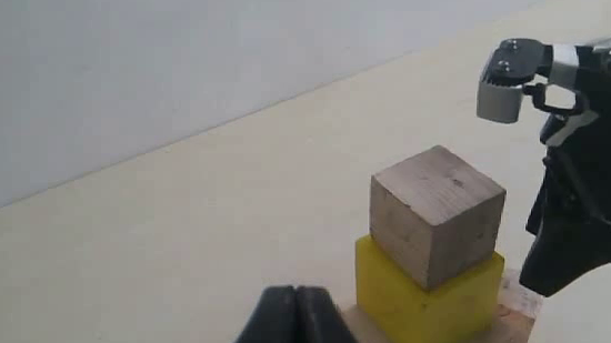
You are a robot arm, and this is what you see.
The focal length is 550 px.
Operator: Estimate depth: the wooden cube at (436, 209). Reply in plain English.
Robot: Approximately 27.4 centimetres.
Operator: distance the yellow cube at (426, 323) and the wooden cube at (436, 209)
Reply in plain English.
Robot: Close to 7.0 centimetres.
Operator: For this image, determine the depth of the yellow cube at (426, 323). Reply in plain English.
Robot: Maybe 30.1 centimetres.
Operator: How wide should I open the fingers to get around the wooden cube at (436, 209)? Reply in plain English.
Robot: That'd be about 7.3 centimetres.
